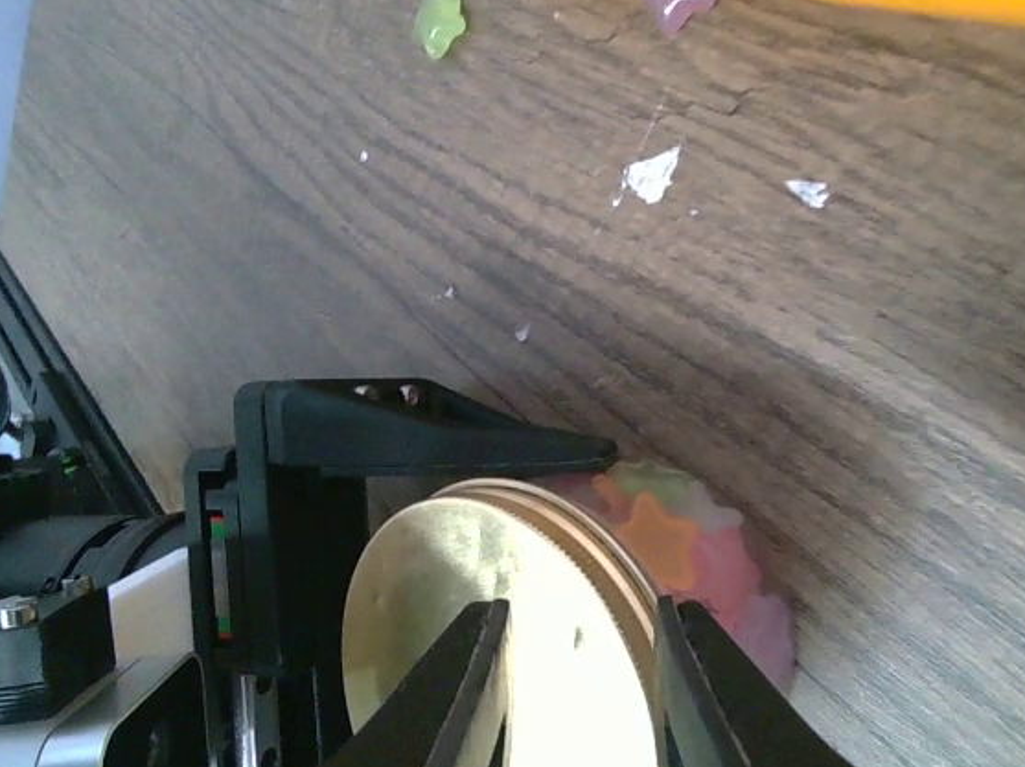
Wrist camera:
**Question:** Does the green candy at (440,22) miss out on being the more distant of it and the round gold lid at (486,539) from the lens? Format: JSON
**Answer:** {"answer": "no"}

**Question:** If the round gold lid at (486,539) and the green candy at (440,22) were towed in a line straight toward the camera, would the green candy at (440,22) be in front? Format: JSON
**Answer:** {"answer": "no"}

